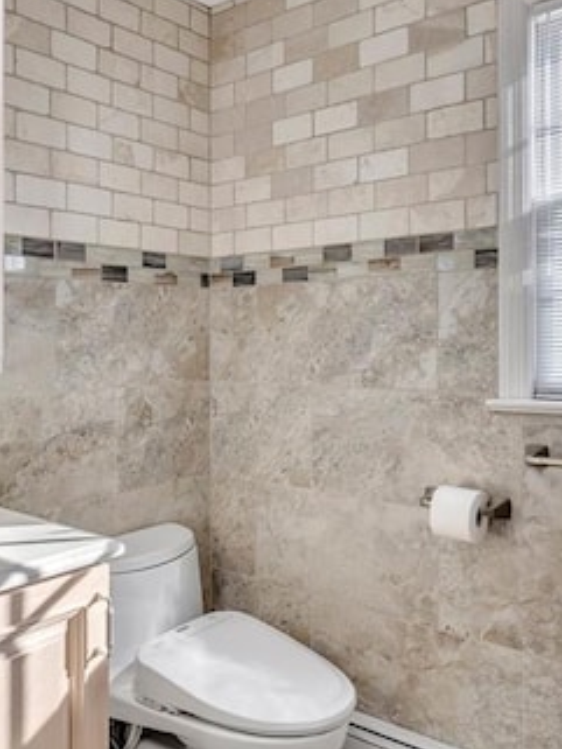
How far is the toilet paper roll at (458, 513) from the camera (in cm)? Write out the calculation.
Opposite edges: (427, 519), (485, 519)
Actual size ≈ 14.5 cm
Apparent size = 485 - 427 = 58 px
Focal length ≈ 750 px
Distance from the camera = focal length × actual size / apparent size = 750 × 14.5 / 58 = 187.5 cm
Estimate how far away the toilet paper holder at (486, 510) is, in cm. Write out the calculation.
Opposite edges: (422, 493), (512, 514)
Actual size ≈ 23.3 cm
Apparent size = √((512 - 422)² + (514 - 493)²) = 92 px
Distance from the camera = focal length × actual size / apparent size = 750 × 23.3 / 92 = 189.9 cm
